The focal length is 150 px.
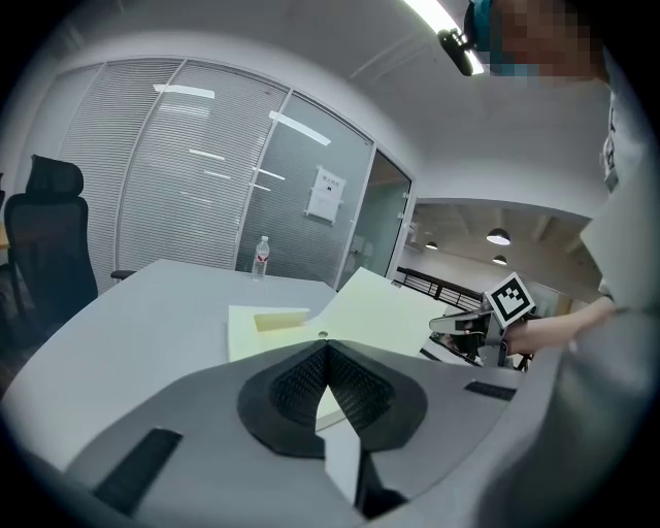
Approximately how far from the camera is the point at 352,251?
1.883 metres

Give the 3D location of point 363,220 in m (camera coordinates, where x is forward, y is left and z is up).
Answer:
(1.835, -0.438, 0.555)

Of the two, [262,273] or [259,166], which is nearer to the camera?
[262,273]

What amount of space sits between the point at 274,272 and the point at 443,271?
4.355 meters

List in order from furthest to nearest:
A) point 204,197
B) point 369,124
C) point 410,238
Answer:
point 410,238 > point 369,124 > point 204,197

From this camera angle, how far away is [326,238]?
155.3cm

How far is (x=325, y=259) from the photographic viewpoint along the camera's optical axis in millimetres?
1615

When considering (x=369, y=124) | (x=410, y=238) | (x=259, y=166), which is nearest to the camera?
(x=259, y=166)

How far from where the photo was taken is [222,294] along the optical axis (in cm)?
49.4

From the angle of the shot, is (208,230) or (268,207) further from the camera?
(268,207)

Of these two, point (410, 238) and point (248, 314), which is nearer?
point (248, 314)

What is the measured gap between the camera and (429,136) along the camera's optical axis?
198.0 cm

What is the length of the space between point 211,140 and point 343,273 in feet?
6.237

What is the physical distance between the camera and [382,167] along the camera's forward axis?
1753 mm

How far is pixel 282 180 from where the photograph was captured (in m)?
1.190

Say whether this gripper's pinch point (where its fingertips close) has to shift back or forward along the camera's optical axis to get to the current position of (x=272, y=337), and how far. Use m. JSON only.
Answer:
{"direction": "forward", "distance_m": 0.263}

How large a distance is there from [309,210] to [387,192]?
1.206 meters

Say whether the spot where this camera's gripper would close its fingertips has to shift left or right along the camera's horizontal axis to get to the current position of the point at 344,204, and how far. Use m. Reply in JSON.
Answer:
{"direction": "right", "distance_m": 0.171}

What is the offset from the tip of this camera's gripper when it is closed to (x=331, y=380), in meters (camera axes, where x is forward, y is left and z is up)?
(-0.016, 0.005, -0.027)

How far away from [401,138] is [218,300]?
269.2cm

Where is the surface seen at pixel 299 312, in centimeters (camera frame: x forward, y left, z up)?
(44.4, 8.3, -14.1)

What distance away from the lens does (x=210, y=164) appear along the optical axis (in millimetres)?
874

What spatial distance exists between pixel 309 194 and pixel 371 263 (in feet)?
4.116

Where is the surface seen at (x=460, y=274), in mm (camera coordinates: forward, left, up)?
(3316, -3448, -248)

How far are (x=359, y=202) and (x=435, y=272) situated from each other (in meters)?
3.654

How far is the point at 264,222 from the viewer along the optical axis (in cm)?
122.0

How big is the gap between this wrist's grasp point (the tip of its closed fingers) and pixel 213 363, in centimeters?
28.8
